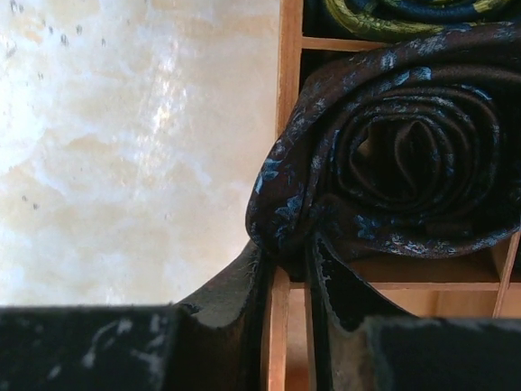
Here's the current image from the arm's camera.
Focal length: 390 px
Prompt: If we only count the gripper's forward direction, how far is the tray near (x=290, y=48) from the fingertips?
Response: Approx. 1.1 in.

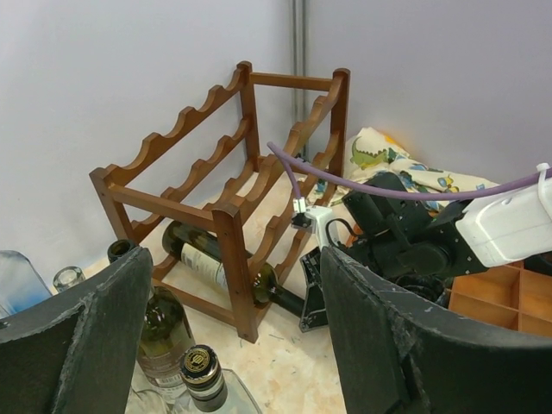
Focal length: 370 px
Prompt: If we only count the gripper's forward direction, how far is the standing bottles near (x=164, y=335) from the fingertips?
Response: Approx. 2.9 in.

